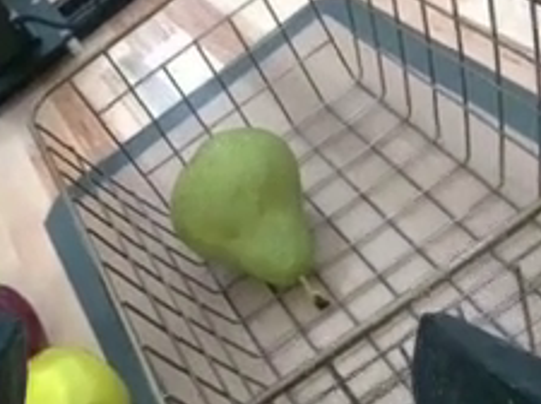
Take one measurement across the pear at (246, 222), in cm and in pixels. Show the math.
Actual span ≈ 7.1 cm
Edges: (179, 236), (304, 211)
Apparent span = √((304 - 179)² + (236 - 211)²) = 127 px
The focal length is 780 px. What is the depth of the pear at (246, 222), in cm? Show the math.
Depth = focal length × actual span / apparent span = 780 × 7.1 / 127 = 43.6 cm
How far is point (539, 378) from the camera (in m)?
0.08
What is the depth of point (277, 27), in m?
0.61
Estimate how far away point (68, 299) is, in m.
0.54
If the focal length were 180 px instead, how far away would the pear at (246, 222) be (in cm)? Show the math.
Depth = focal length × actual span / apparent span = 180 × 7.1 / 127 = 10.1 cm
